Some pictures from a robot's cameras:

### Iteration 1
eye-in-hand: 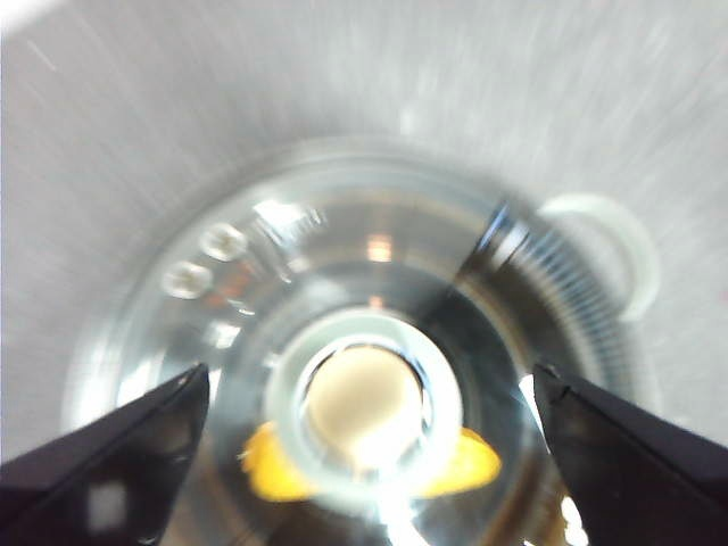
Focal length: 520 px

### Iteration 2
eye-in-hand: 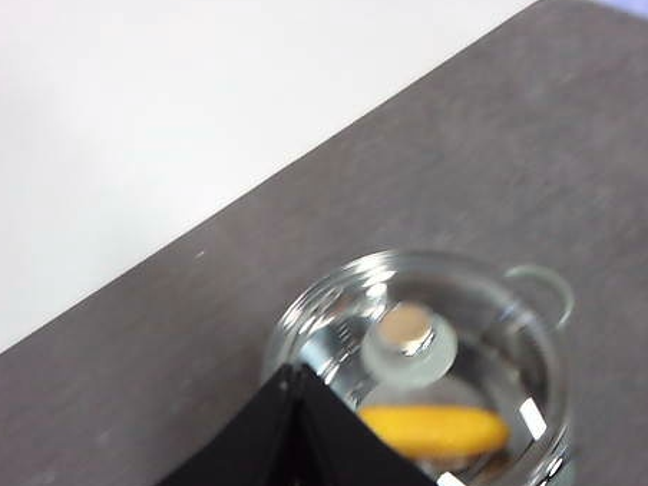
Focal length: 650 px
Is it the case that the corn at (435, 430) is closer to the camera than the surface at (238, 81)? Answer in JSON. {"estimate": true}
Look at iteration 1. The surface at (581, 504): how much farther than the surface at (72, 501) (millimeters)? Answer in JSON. {"estimate_mm": 30}
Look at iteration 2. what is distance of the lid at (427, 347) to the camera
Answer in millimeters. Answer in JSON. {"estimate_mm": 481}
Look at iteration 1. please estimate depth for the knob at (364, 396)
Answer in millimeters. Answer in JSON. {"estimate_mm": 169}
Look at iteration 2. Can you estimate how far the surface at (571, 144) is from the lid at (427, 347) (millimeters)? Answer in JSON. {"estimate_mm": 503}
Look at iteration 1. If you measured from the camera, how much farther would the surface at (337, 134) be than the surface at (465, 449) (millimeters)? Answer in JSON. {"estimate_mm": 130}
